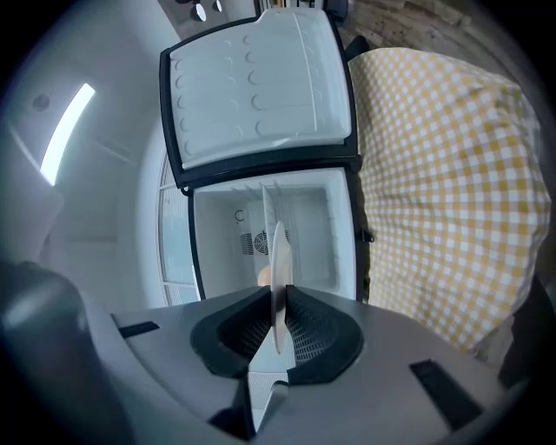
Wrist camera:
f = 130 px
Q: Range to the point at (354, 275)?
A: 11.7 inches.
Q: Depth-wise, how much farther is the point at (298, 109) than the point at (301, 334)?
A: 5.2 inches.
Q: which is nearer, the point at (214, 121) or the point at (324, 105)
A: The point at (324, 105).
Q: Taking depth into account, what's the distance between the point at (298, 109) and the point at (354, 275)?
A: 15.8 inches.
